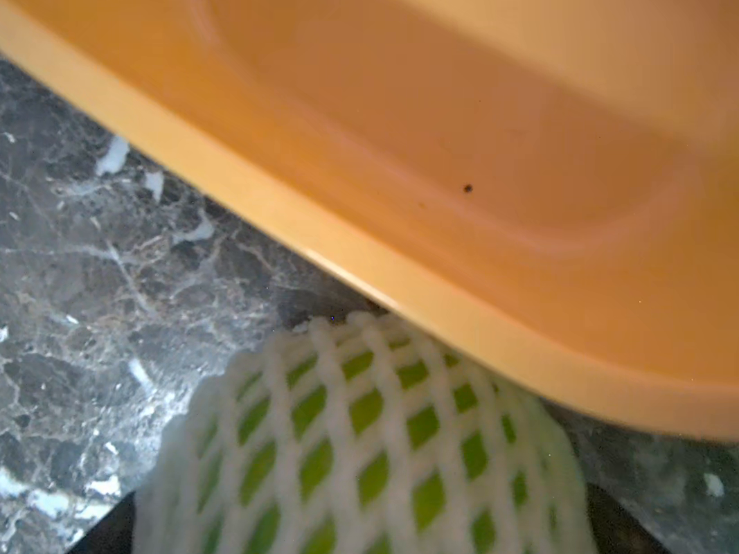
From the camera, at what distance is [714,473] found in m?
0.12

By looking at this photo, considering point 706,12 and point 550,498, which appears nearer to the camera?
point 550,498

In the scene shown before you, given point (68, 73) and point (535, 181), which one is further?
point (535, 181)

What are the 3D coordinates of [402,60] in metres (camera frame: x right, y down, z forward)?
(0.008, -0.049, 0.109)

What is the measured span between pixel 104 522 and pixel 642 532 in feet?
0.30

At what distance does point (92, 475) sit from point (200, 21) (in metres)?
0.12

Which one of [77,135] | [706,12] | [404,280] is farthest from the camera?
[77,135]

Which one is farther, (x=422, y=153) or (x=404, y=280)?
(x=422, y=153)

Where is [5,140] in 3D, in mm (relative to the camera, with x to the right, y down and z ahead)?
(-102, -36, 125)

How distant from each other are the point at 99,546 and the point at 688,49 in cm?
14.7

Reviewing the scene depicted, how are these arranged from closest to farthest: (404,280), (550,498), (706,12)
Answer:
1. (404,280)
2. (550,498)
3. (706,12)

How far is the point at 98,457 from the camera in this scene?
13.2cm

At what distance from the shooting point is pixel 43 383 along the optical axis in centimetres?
13.1

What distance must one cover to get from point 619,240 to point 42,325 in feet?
0.49

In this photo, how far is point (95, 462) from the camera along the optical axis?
0.13 m

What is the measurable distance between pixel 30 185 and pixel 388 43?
0.10m

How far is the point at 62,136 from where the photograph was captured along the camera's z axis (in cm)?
12.3

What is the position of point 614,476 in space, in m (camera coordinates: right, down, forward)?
(0.060, 0.045, 0.118)

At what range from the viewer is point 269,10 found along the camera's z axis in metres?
0.11

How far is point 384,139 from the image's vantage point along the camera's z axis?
0.366ft

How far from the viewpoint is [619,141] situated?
106 millimetres

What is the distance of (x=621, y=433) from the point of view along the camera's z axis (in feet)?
0.38
